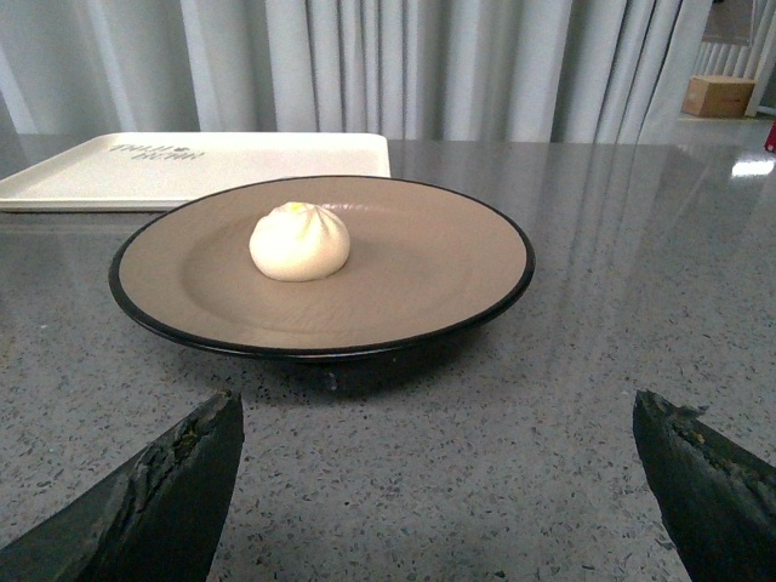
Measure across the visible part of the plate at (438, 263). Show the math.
Real span ≈ 20.5 cm
Edges: (110, 268), (532, 268)
Apparent span = 532 - 110 = 422 px
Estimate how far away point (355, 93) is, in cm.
67.0
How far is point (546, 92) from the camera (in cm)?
65.9
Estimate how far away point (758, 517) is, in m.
0.070
